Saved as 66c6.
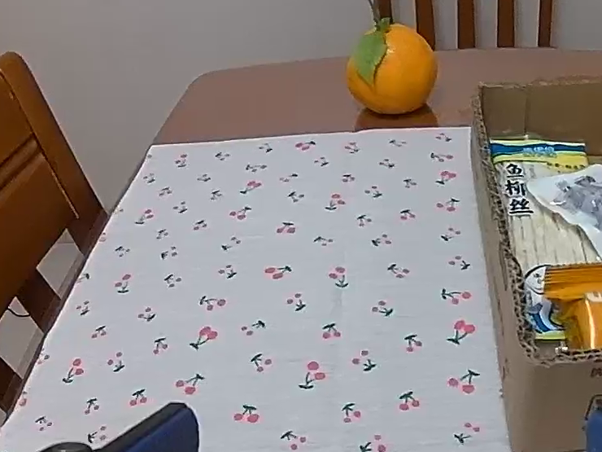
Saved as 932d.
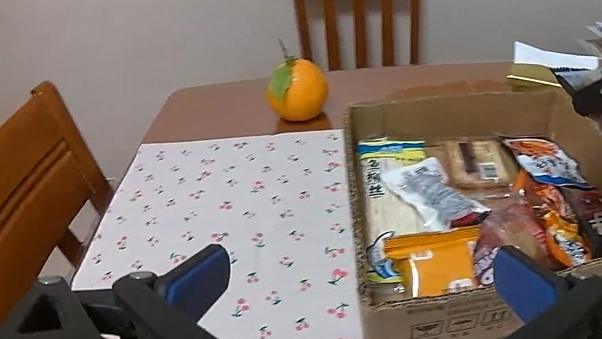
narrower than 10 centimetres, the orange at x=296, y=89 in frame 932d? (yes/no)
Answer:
yes
